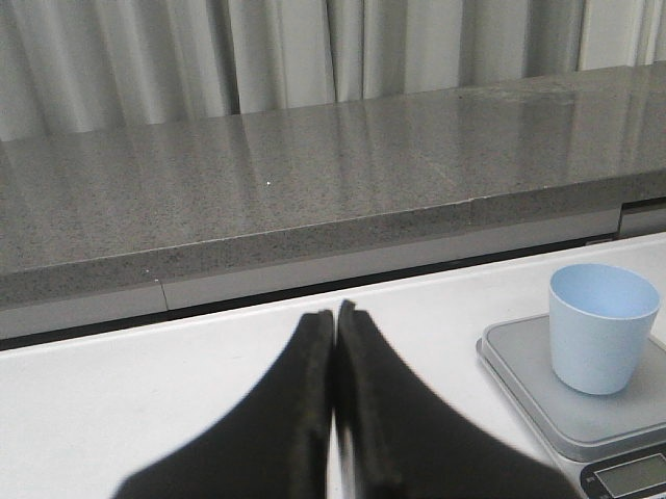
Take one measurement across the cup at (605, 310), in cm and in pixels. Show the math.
Actual size ≈ 10.2 cm
Edge pixels: (605, 264), (605, 395)
Size in pixels = 395 - 264 = 131 px
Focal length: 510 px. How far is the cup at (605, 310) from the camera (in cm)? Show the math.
Distance from the camera = focal length · actual size / size in pixels = 510 · 10.2 / 131 = 39.7 cm
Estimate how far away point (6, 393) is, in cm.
51.4
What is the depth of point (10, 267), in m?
0.555
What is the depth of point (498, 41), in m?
1.214
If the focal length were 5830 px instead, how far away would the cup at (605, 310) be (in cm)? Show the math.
Distance from the camera = focal length · actual size / size in pixels = 5830 · 10.2 / 131 = 453.9 cm
